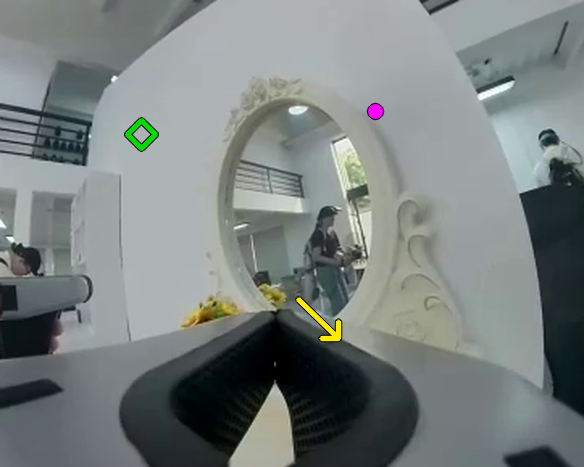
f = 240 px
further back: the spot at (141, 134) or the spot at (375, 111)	the spot at (141, 134)
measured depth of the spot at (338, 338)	9.0 cm
